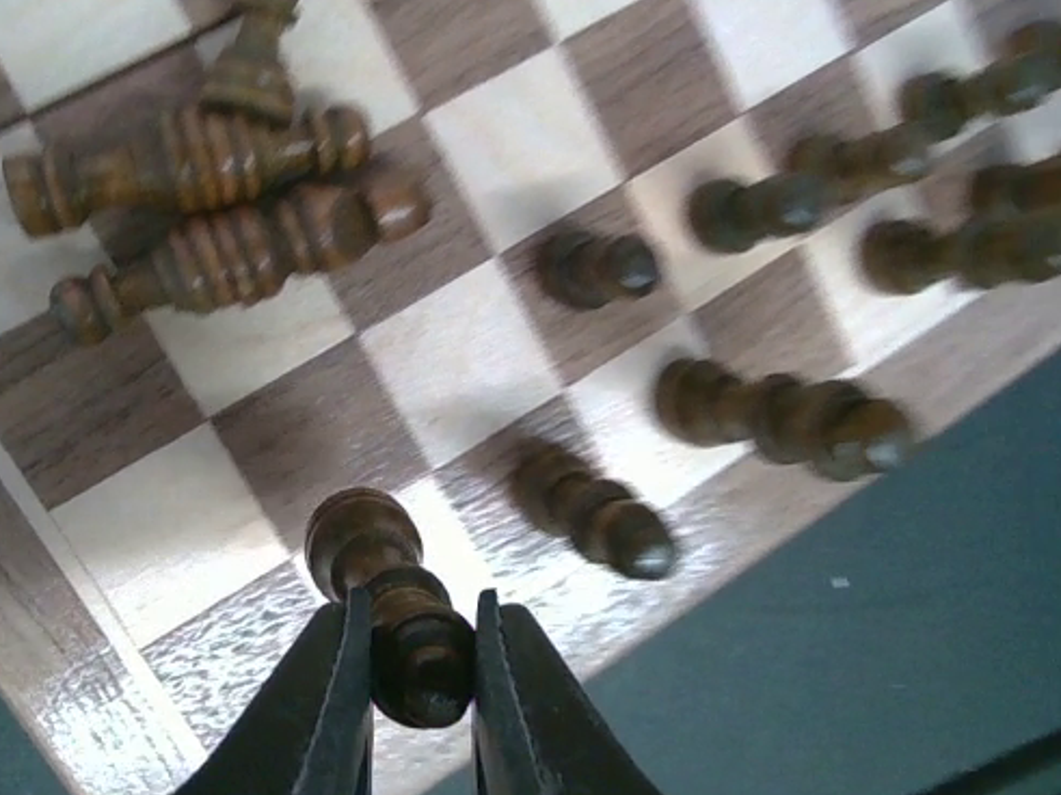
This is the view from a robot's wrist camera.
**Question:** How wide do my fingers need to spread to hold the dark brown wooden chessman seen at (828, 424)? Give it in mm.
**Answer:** 14mm

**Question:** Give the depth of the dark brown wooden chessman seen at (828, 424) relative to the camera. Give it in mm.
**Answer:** 129mm

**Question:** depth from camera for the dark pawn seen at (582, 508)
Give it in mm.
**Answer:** 140mm

